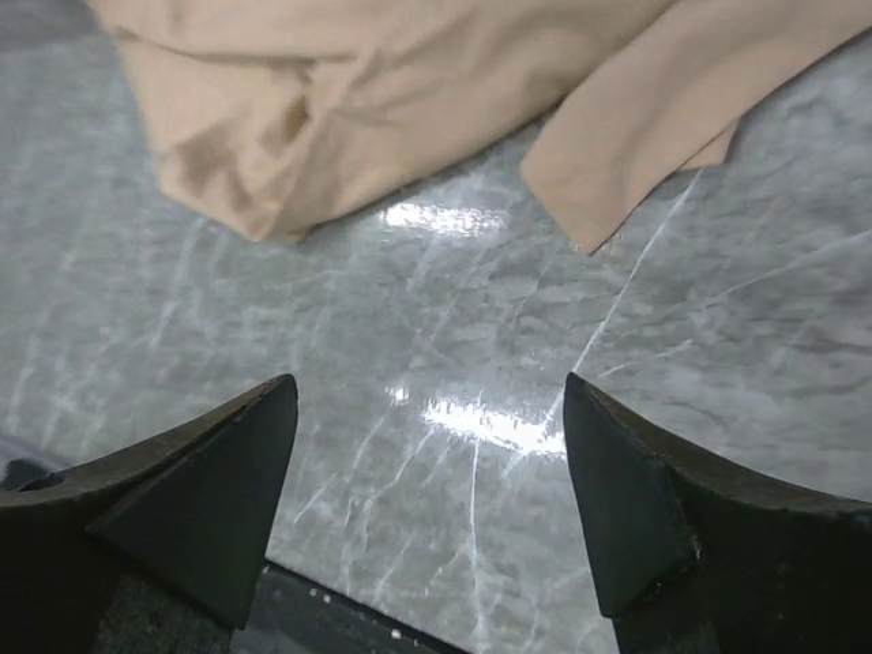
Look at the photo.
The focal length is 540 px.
distance from fingertips to the tan cloth seen at (292, 109)? Give it in centimeters. Format: JSON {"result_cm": 25.2}
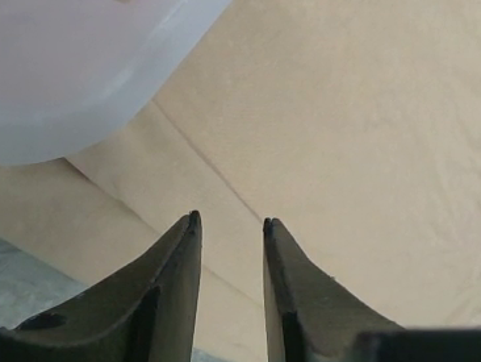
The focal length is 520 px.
distance from fingertips to the tan cloth seen at (342, 104)? Give it in centimeters. Format: JSON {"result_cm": 19.7}
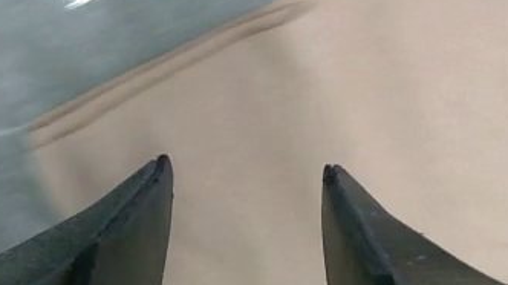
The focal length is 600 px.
distance from fingertips to the tan fabric seen at (444, 69)? Give it in centimeters. Format: JSON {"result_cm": 18.4}
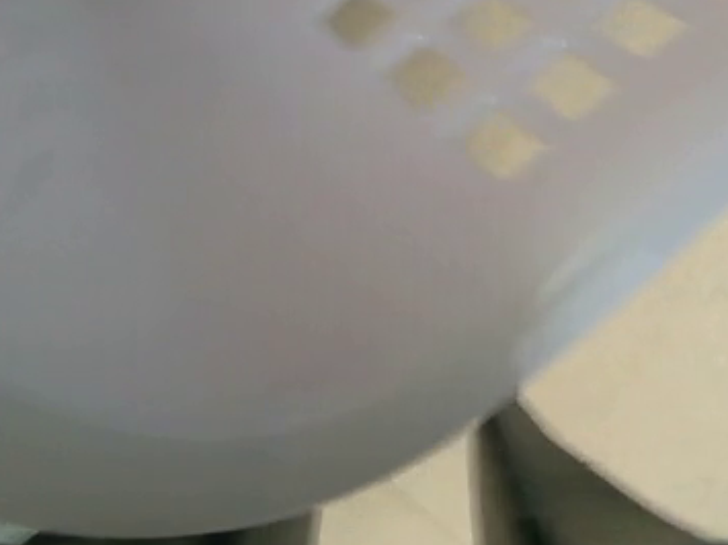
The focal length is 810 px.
distance from fingertips to the white basket seen at (325, 126)? Give it in centimeters. Format: JSON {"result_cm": 6.1}
